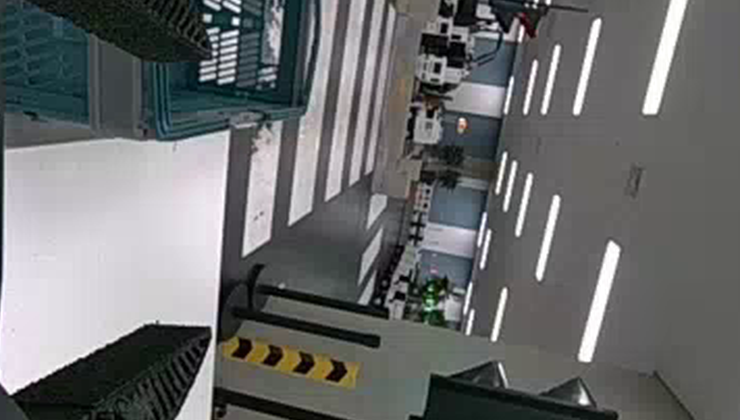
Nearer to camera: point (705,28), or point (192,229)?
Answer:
Point (192,229).
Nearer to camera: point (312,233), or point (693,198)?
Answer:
Point (693,198).
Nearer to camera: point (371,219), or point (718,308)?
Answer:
Point (718,308).
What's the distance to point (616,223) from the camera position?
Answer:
Approx. 13 ft.
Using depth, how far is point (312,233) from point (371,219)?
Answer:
Approx. 10 ft.
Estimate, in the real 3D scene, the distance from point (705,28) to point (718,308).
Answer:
Approx. 7 ft.
